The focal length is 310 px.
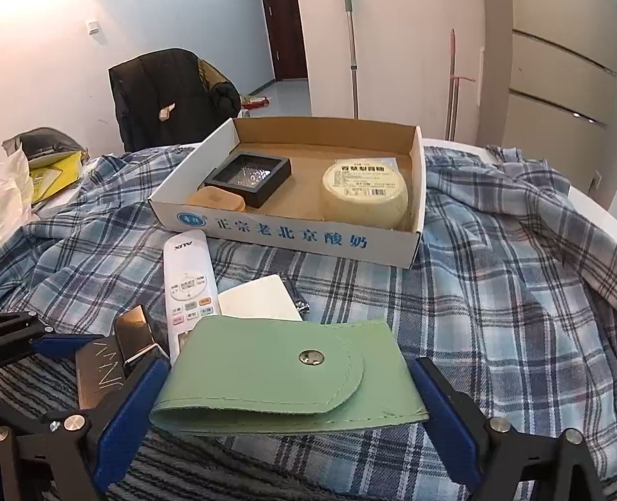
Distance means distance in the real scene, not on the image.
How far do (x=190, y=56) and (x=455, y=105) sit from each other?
1246 millimetres

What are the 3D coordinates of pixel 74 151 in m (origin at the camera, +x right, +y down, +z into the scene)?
(-0.470, -0.216, 0.468)

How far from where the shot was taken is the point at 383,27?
1.193 m

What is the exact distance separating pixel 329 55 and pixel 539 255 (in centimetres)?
154.6

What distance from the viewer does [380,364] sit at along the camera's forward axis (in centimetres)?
11.3

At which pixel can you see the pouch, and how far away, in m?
(291,379), 0.099 m

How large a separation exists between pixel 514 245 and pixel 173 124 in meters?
1.462

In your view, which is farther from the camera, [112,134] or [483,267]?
[112,134]

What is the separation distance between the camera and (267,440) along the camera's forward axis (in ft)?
0.465

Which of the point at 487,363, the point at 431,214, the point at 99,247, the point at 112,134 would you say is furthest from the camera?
the point at 112,134

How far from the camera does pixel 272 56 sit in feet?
12.151

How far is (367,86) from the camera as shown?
1436 millimetres

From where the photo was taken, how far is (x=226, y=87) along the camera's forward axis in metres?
1.279

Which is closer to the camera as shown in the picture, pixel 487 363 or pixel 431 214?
pixel 487 363

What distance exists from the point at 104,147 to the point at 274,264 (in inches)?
78.58

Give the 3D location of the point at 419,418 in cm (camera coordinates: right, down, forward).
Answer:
(3.8, 5.5, 8.6)

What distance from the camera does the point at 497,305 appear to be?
0.195m

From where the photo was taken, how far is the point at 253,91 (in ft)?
11.252
